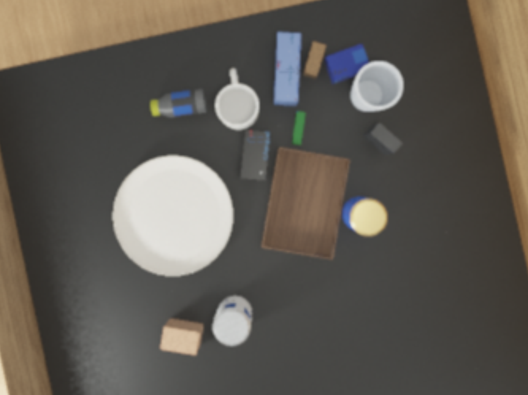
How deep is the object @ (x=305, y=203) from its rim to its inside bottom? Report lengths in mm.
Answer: About 29 millimeters.
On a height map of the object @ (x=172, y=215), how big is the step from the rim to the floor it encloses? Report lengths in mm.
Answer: About 23 millimeters.
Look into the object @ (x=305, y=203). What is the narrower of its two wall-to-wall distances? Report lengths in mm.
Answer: About 134 millimeters.
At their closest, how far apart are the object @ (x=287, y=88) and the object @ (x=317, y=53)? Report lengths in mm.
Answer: About 11 millimeters.
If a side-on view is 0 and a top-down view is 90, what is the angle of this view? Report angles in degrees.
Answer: About 88°.
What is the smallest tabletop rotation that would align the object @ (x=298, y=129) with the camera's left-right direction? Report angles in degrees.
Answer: About 82°.
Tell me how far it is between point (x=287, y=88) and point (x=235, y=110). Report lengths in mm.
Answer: About 122 millimeters.
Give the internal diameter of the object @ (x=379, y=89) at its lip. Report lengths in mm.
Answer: About 76 millimeters.
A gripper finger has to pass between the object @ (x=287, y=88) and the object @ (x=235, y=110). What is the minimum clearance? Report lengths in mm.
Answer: About 32 millimeters.
